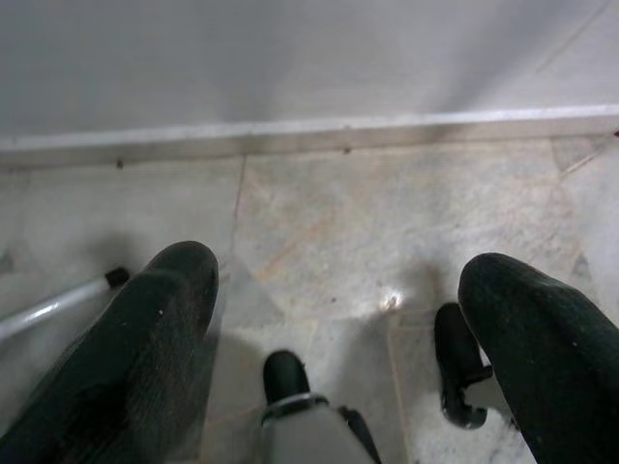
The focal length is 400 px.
Q: Which is further off, the spot at <260, 108> or the spot at <545, 118>?
(A) the spot at <545, 118>
(B) the spot at <260, 108>
A: A
Q: Give me the depth of the spot at <322, 326>.
(A) 123.1 centimeters
(B) 65.1 centimeters
A: B
Q: Taking depth into account, what's the distance between the spot at <370, 202> and the spot at <545, 118>?
(A) 55.5 centimeters
(B) 31.6 centimeters
(C) 18.1 centimeters
A: B
Q: What's the depth of the spot at <234, 298> in this frame?
(A) 65.0 centimeters
(B) 23.5 centimeters
(C) 39.1 centimeters
A: A
Q: What's the camera depth reading for the spot at <422, 194>?
(A) 209.5 centimeters
(B) 120.4 centimeters
(C) 39.7 centimeters
(D) 69.2 centimeters
A: D
